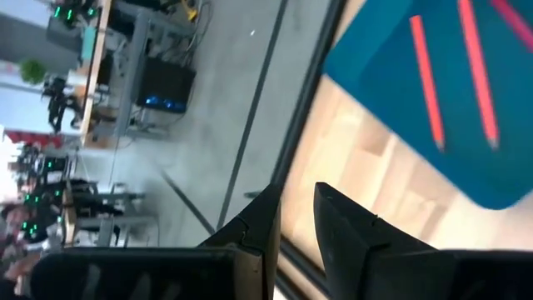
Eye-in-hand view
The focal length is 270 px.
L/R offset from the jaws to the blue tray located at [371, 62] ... Right 135 millimeters.
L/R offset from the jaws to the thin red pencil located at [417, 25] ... Right 178 millimeters.
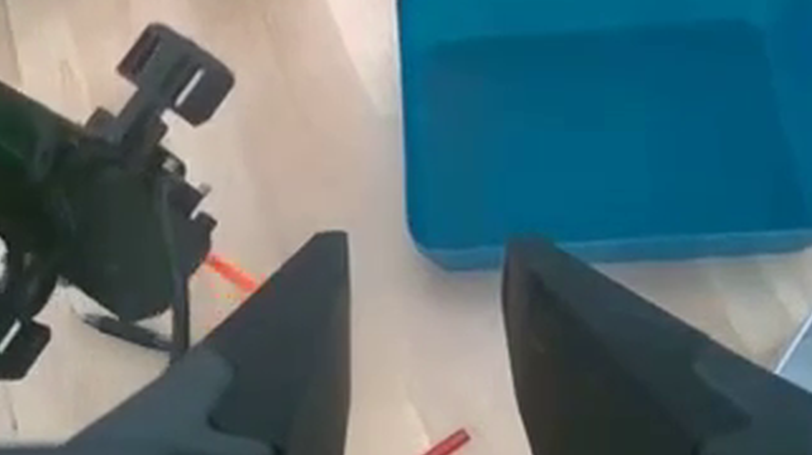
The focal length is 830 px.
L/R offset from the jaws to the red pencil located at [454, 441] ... Right 43 millimeters.
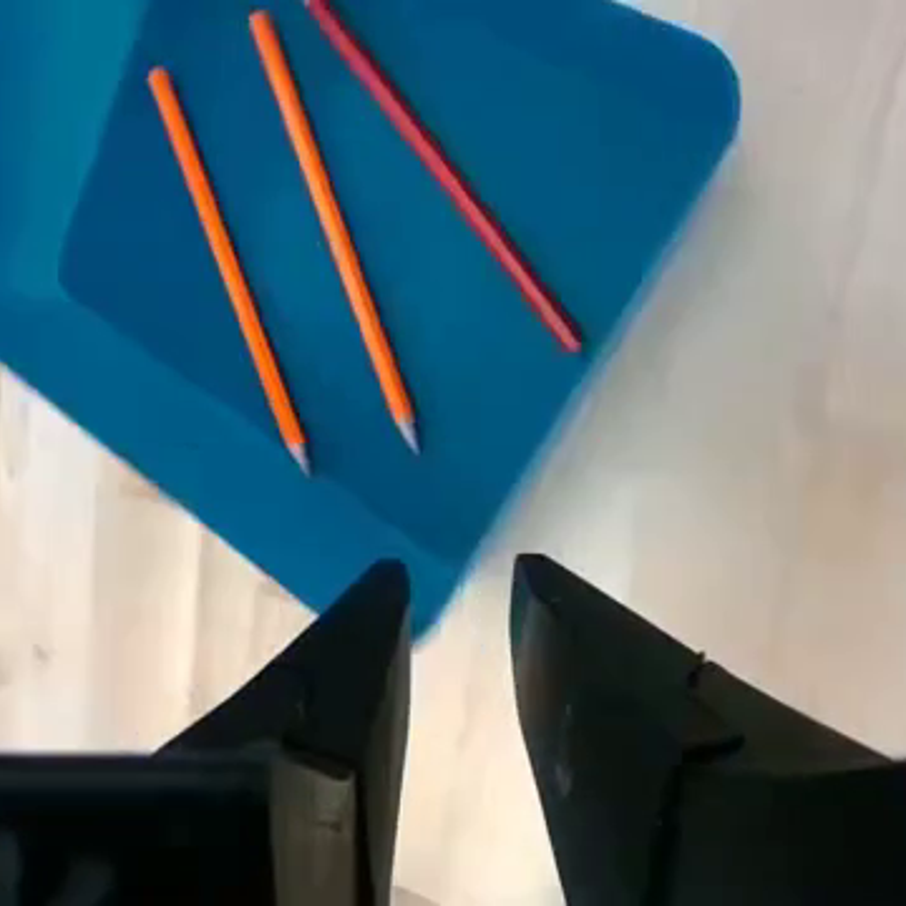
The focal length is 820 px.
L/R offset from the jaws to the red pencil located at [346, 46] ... Left 19 millimeters.
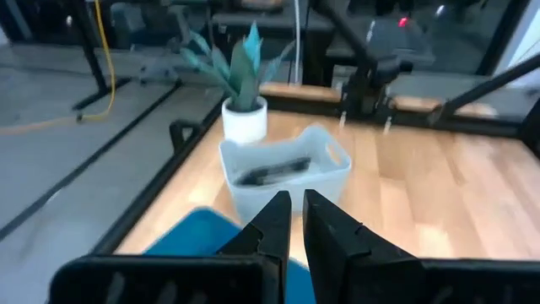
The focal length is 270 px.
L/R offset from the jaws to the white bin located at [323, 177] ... Right 66 millimeters.
